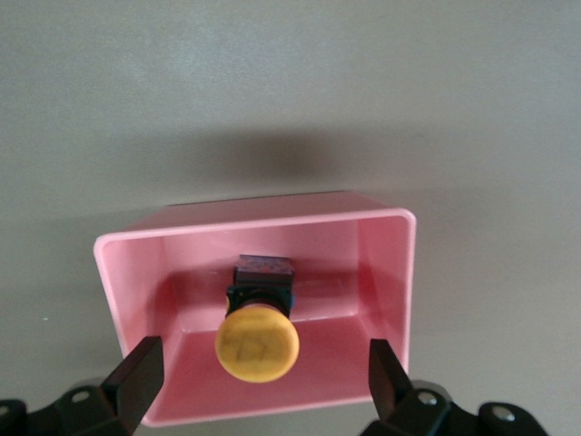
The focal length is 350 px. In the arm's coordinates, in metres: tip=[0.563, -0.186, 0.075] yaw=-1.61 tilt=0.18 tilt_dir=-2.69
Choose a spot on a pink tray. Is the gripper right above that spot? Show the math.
Pink tray: pixel (166, 267)
Spot straight below the gripper: (269, 347)
Error right in the picture ~ -0.064 m
Error up in the picture ~ 0.012 m
Picture right, in the arm's axes = (cos(yaw), sin(yaw)) = (cos(-1.61), sin(-1.61)) = (-0.039, -0.999)
Picture up, in the arm's axes = (-sin(yaw), cos(yaw)) = (0.999, -0.039)
Move = error right * picture right + error up * picture up = -0.064 * (-0.039, -0.999) + 0.012 * (0.999, -0.039) = (0.014, 0.063) m
Goal = tip + move = (0.563, -0.186) + (0.014, 0.063) = (0.577, -0.123) m
Length of the move = sqrt(0.014**2 + 0.063**2) = 0.065 m
Lined up (within 0.02 m)? 0.065 >= 0.02, so no
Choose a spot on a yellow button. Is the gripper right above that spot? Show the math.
Yellow button: pixel (257, 340)
Spot straight below the gripper: (269, 347)
Error right in the picture ~ -0.005 m
Error up in the picture ~ 0.006 m
Picture right, in the arm's axes = (cos(yaw), sin(yaw)) = (cos(-1.61), sin(-1.61)) = (-0.039, -0.999)
Picture up, in the arm's axes = (-sin(yaw), cos(yaw)) = (0.999, -0.039)
Move = error right * picture right + error up * picture up = -0.005 * (-0.039, -0.999) + 0.006 * (0.999, -0.039) = (0.006, 0.005) m
Goal = tip + move = (0.563, -0.186) + (0.006, 0.005) = (0.569, -0.181) m
Length of the move = sqrt(0.006**2 + 0.005**2) = 0.008 m
Lined up (within 0.02 m)? 0.008 < 0.02, so yes
